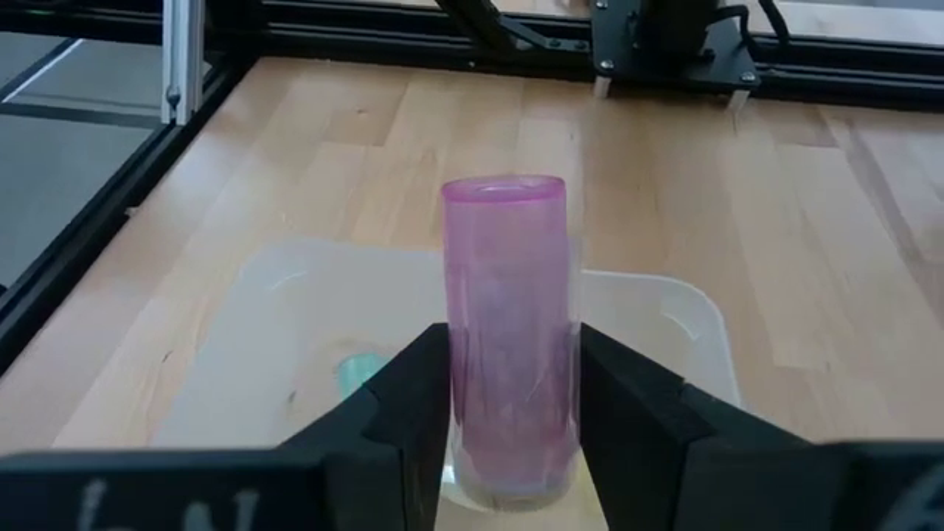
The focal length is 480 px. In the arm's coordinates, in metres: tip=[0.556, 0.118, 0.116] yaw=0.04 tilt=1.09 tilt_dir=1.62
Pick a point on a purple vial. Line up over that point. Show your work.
Purple vial: pixel (506, 332)
Where the gripper would land: (519, 347)
Offset right in the image ≈ -0.004 m
Offset up in the image ≈ -0.009 m (measured in the arm's xy plane; from this camera angle, the point appears above the landing spot)
Image right, in the arm's axes = (cos(yaw), sin(yaw)) = (cos(0.04), sin(0.04)) = (0.999, 0.040)
Image up, in the arm's axes = (-sin(yaw), cos(yaw)) = (-0.040, 0.999)
Move = offset right × image right + offset up × image up = -0.004 × (0.999, 0.040) + (-0.009) × (-0.040, 0.999) = (-0.004, -0.009) m
Target = tip + move = (0.556, 0.118) + (-0.004, -0.009) = (0.552, 0.109) m
Length of the move = √((-0.004)² + (-0.009)²) = 0.010 m
Lined up to begin with (within 0.02 m)? 0.010 < 0.02, so yes
